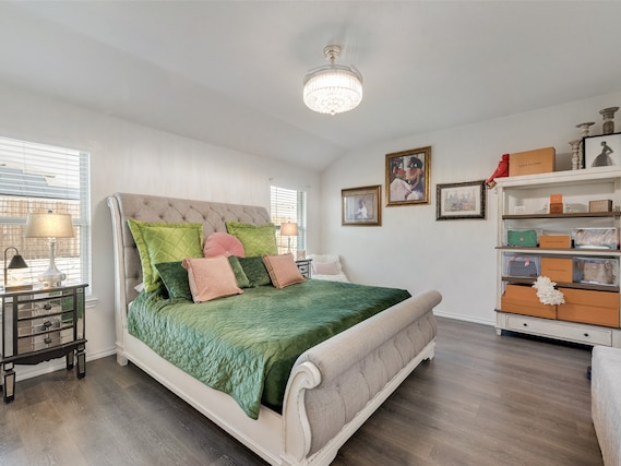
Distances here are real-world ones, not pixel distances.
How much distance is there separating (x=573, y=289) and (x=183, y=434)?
361 cm

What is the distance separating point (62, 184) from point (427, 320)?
11.2ft

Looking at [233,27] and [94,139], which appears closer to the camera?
[233,27]

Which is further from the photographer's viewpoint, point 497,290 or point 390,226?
point 390,226

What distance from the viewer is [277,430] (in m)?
1.33

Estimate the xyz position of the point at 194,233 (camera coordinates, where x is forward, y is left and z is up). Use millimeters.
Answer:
(2931, 1163, 1)

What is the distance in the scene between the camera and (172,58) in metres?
2.30

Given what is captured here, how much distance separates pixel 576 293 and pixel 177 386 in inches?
144

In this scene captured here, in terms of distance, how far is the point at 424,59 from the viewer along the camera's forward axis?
7.68 feet

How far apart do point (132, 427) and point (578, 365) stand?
3.50 m

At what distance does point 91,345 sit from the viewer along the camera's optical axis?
2.68 meters

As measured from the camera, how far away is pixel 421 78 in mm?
2629

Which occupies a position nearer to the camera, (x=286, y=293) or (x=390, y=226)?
(x=286, y=293)

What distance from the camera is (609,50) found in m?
2.21

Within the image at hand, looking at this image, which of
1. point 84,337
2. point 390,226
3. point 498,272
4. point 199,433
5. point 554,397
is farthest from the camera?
point 390,226

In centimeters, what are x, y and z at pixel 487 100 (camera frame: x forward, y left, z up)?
(308, -191, 142)

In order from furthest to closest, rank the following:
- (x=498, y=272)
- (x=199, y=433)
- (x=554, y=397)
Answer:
(x=498, y=272)
(x=554, y=397)
(x=199, y=433)

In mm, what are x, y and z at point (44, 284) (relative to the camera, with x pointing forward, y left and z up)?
(2290, 2080, -400)

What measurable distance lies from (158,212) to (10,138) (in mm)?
1164

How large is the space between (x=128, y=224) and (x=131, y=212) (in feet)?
0.45

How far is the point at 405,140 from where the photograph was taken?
4.23 metres

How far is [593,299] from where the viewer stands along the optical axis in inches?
108

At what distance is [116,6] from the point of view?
5.77 feet
